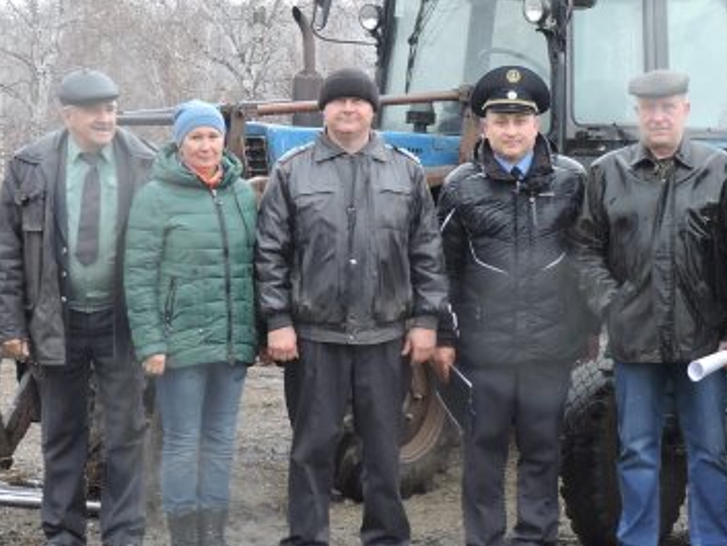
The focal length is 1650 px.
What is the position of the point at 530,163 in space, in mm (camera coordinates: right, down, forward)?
(615, -405, 6139)

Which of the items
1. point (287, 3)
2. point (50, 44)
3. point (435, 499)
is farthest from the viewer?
point (50, 44)

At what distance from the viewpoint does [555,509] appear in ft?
20.5

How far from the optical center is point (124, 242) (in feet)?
20.0

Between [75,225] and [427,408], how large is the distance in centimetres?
224

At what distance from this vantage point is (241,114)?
25.9 feet

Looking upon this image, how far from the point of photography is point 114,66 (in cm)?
2744

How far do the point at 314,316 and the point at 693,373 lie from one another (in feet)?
4.40

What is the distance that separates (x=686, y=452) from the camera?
20.4ft

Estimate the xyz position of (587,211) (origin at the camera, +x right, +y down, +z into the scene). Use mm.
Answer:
(818, -227, 6090)

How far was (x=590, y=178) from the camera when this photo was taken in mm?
6116

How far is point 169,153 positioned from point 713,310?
6.72ft

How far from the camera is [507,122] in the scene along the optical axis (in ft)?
20.0

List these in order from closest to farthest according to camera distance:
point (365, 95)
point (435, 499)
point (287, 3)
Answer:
point (365, 95) → point (435, 499) → point (287, 3)

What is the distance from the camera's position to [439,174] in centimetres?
778

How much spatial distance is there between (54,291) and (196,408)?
2.26ft

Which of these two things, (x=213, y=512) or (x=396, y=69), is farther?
(x=396, y=69)

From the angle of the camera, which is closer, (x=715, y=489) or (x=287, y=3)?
(x=715, y=489)

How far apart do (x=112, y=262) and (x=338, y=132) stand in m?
0.99

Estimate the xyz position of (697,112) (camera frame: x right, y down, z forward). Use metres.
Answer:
(1.72, -0.83, 8.60)

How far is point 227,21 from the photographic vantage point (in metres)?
21.5

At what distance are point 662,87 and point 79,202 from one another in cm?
219

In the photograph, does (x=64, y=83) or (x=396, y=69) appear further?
(x=396, y=69)
